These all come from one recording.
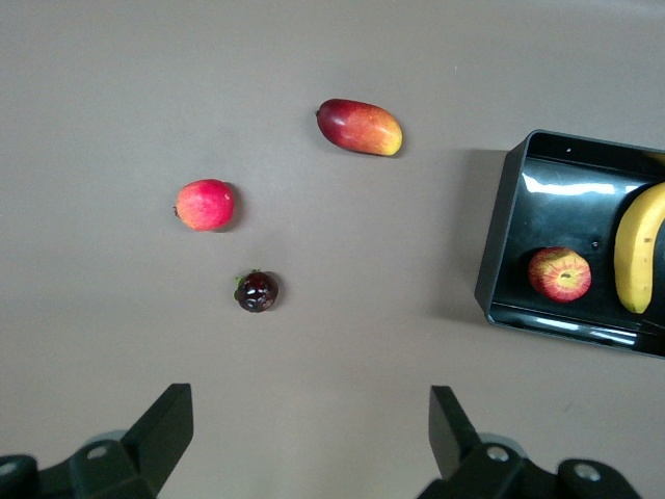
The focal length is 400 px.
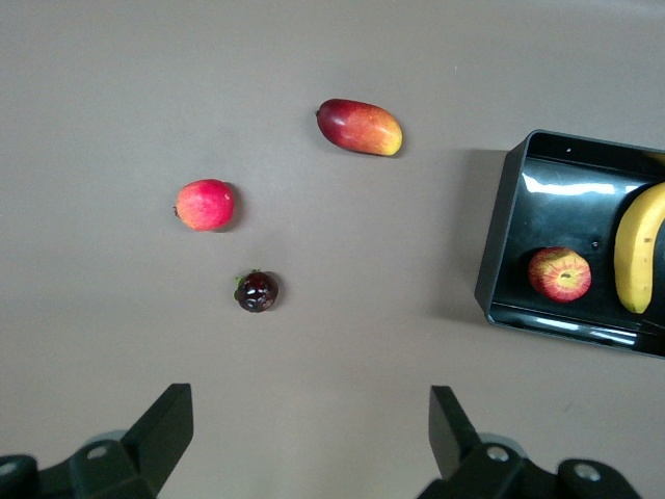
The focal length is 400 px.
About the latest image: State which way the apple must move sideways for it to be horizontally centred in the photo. left
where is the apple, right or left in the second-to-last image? right
